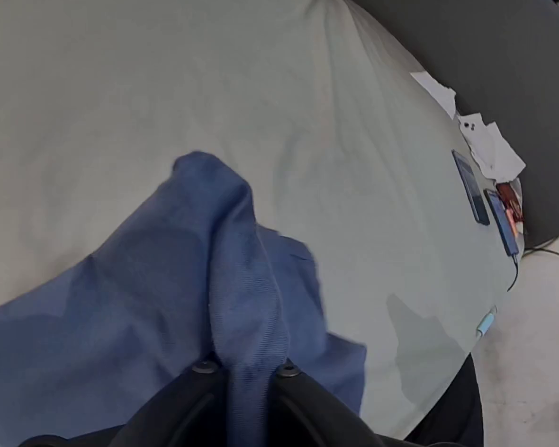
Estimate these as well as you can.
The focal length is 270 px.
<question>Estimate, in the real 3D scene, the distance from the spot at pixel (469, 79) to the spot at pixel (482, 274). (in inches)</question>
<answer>About 22.9 in.</answer>
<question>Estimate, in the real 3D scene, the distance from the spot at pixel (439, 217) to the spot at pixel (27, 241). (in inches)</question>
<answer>About 18.9 in.</answer>
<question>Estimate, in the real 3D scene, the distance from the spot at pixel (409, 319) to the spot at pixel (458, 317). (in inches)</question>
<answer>About 4.6 in.</answer>
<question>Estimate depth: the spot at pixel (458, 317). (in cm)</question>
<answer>Roughly 30.3 cm from the viewpoint.</answer>
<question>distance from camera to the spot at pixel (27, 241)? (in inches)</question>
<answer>The spot at pixel (27, 241) sits about 5.5 in away.</answer>
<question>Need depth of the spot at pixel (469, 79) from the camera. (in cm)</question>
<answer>Looks like 58.7 cm.</answer>
